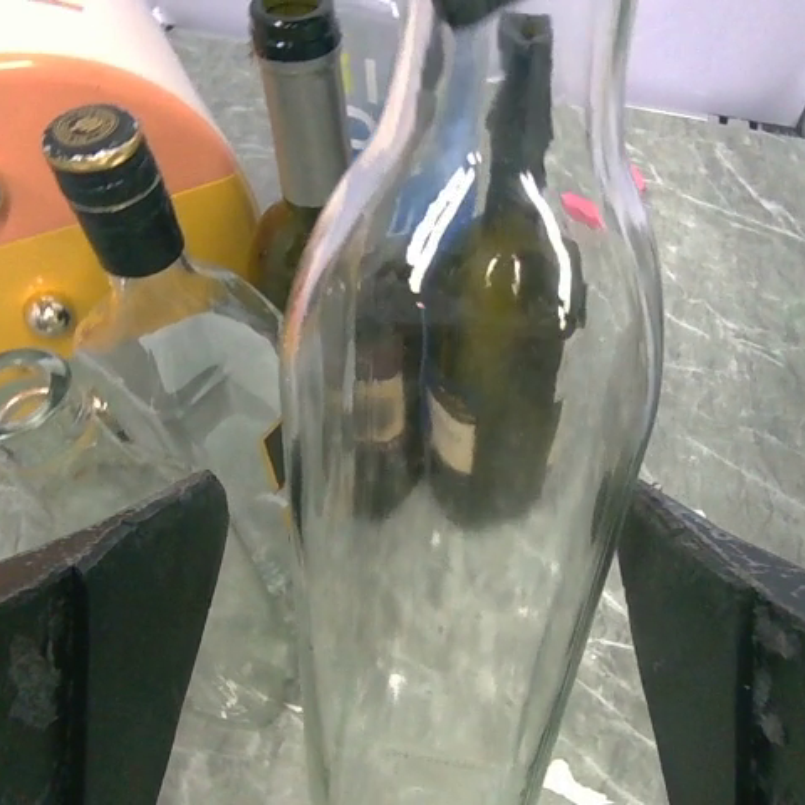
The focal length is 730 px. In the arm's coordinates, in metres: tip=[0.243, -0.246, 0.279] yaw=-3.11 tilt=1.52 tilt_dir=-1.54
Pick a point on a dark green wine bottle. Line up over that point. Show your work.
Dark green wine bottle: at (507, 277)
Spot straight below the gripper: (419, 492)
Gap right in the picture ~ 0.014 m
Gap up in the picture ~ 0.000 m
Picture right, in the arm's axes = (cos(yaw), sin(yaw)) = (cos(-3.11), sin(-3.11)) = (-1.000, -0.032)
Picture up, in the arm's axes = (-sin(yaw), cos(yaw)) = (0.032, -1.000)
Move = gap right * picture right + gap up * picture up = 0.014 * (-1.000, -0.032) + 0.000 * (0.032, -1.000) = (-0.014, 0.000) m
New position = tip + move = (0.243, -0.246) + (-0.014, 0.000) = (0.229, -0.246) m
Distance to move = sqrt((-0.014)**2 + 0.000**2) = 0.014 m
Lined up to begin with (within 0.02 m)? 0.014 < 0.02, so yes
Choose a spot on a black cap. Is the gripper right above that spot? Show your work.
Black cap: at (296, 32)
Spot straight below the gripper: (419, 492)
Gap right in the picture ~ -0.042 m
Gap up in the picture ~ 0.150 m
Picture right, in the arm's axes = (cos(yaw), sin(yaw)) = (cos(-3.11), sin(-3.11)) = (-1.000, -0.032)
Picture up, in the arm's axes = (-sin(yaw), cos(yaw)) = (0.032, -1.000)
Move = gap right * picture right + gap up * picture up = -0.042 * (-1.000, -0.032) + 0.150 * (0.032, -1.000) = (0.047, -0.149) m
New position = tip + move = (0.243, -0.246) + (0.047, -0.149) = (0.290, -0.395) m
Distance to move = sqrt(0.047**2 + (-0.149)**2) = 0.156 m
Lined up (within 0.02 m)? 0.156 >= 0.02, so no
